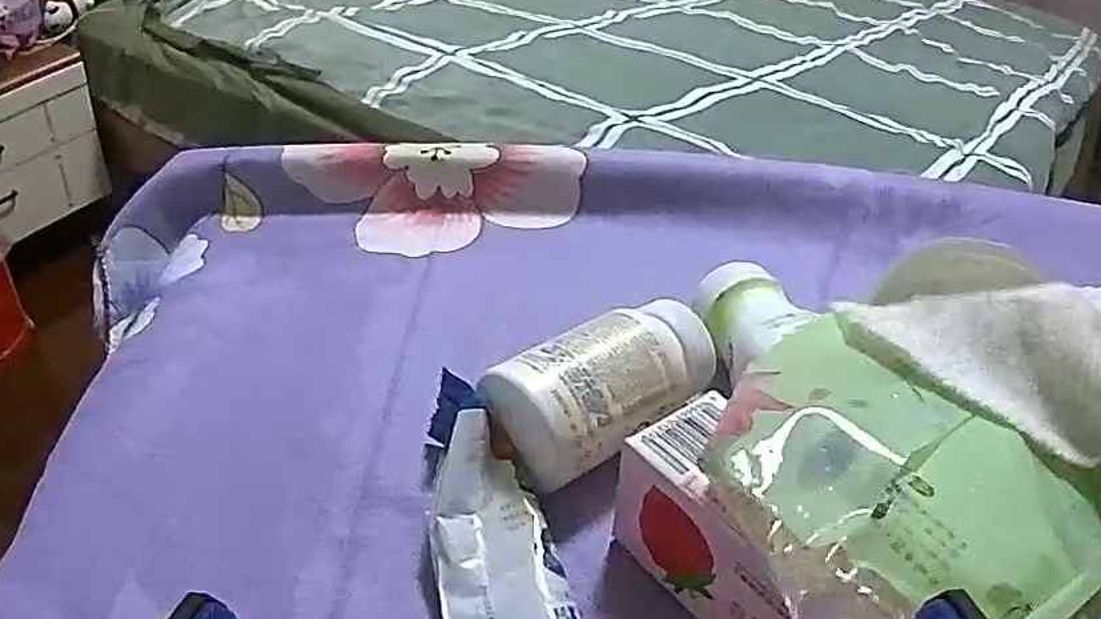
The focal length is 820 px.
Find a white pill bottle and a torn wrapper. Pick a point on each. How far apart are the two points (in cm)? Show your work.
White pill bottle: pixel (598, 384), depth ≈ 27.8 cm
Torn wrapper: pixel (505, 570), depth ≈ 25.2 cm
Offset across the image ≈ 6.5 cm
Depth offset = 27.8 − 25.2 = 2.6 cm
Total distance = √(offset across the image² + depth offset²) = √(6.5² + 2.6²) = 7.0 cm
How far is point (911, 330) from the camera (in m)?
0.25
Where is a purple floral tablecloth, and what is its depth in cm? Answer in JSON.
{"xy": [252, 437], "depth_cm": 30.7}
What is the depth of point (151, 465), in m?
0.29
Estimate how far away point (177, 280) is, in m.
0.38
